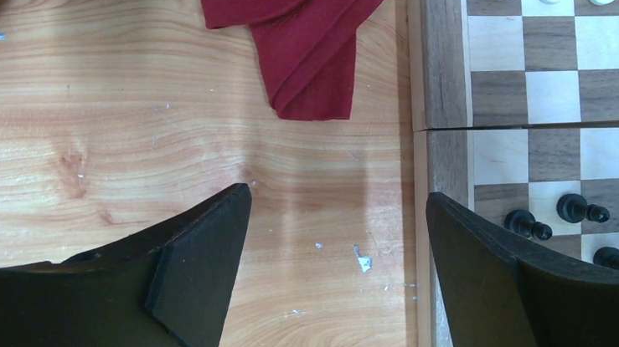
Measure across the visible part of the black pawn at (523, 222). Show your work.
Actual span ≈ 2.3 cm
Edge pixels: (507, 215), (551, 235)
Span in pixels = √((551 - 507)² + (235 - 215)²) = 48 px
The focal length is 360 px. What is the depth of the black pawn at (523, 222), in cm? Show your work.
Depth = focal length · actual span / span in pixels = 360 · 2.3 / 48 = 17.2 cm
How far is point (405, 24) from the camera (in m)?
0.211
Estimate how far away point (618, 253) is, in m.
0.192
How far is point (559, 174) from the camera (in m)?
0.193
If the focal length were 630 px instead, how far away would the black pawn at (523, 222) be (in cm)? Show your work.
Depth = focal length · actual span / span in pixels = 630 · 2.3 / 48 = 30.2 cm
